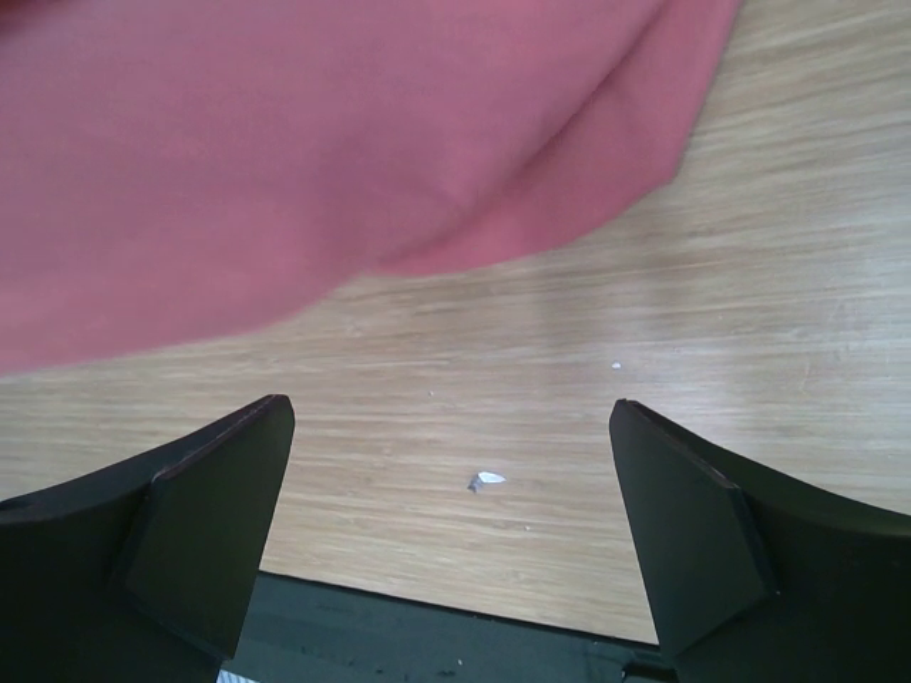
For the fingers to line up with the cloth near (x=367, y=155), the hand should shift 0.05m to the left.
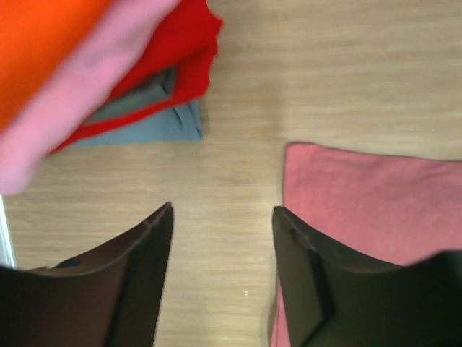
For the fingers to line up with the cloth near (x=392, y=207), the hand should shift 0.16m to the right.
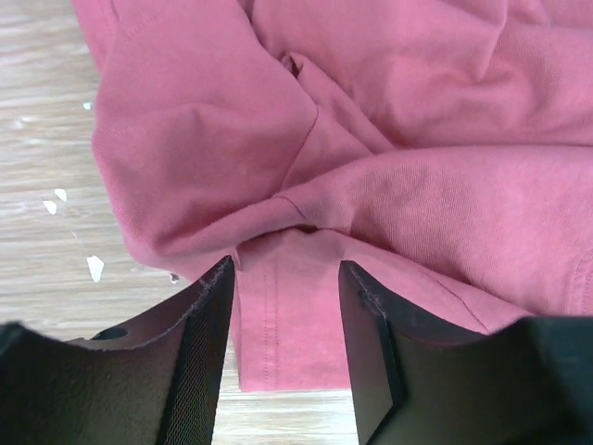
For the fingers to line up with the cloth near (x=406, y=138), the hand should shift 0.05m to the right.
